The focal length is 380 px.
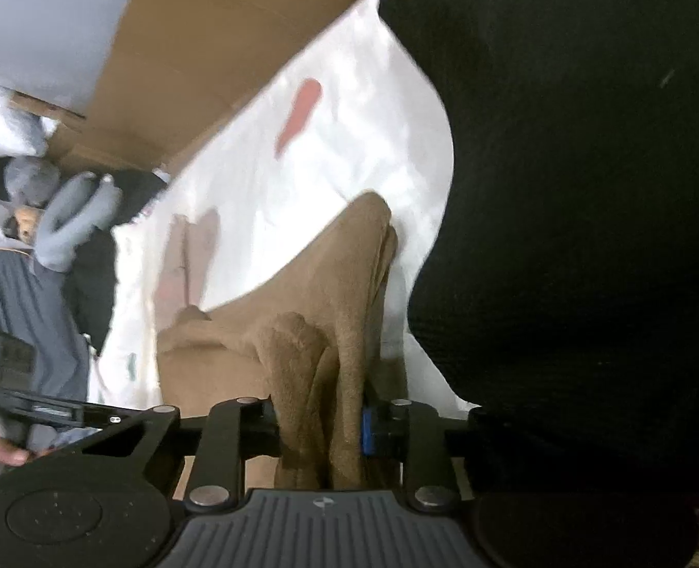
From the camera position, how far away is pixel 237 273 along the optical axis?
29.9 centimetres

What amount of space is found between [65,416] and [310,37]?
0.42 metres

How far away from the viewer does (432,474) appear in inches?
2.50

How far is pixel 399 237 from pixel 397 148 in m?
0.05

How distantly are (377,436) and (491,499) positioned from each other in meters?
0.04

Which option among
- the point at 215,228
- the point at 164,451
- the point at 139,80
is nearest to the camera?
the point at 164,451

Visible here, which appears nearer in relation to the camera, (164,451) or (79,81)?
(164,451)

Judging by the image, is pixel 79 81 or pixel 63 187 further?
pixel 63 187

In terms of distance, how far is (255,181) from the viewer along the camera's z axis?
0.33 m

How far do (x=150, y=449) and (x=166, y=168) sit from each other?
81.8 centimetres

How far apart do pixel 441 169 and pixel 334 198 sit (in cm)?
7.8

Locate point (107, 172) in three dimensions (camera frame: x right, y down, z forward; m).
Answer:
(-0.581, -0.276, 0.774)

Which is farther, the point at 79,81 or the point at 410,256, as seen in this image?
the point at 79,81

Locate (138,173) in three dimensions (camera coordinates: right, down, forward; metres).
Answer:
(-0.468, -0.253, 0.748)

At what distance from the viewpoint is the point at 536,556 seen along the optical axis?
3.9 cm

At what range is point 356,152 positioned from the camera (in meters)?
0.22

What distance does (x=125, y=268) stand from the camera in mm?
623

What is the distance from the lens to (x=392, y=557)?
4.2cm

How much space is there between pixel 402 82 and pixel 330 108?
0.07 m

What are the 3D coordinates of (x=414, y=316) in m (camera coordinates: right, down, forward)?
(0.015, 0.008, 0.090)

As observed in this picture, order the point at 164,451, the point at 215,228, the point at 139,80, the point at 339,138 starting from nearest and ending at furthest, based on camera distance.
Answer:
the point at 164,451 → the point at 339,138 → the point at 215,228 → the point at 139,80

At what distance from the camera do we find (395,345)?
0.520ft

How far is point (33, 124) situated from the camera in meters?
0.59
